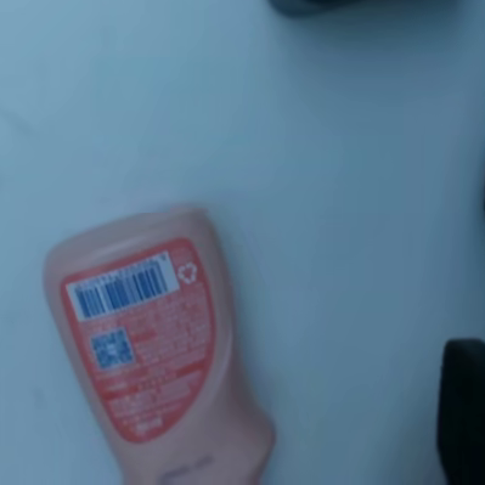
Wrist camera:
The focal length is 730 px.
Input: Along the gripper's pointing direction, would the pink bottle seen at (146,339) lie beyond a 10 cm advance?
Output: No
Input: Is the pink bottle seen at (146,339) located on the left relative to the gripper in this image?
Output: Yes
